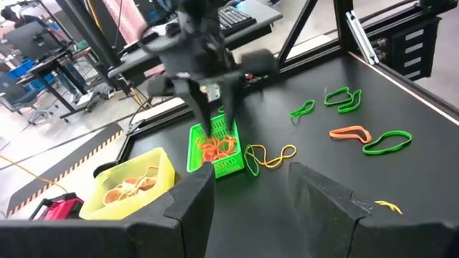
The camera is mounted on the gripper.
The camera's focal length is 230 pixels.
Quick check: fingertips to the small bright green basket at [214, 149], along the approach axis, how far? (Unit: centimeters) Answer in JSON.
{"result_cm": 38.9}
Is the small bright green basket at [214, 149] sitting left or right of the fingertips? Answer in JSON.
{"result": "left"}
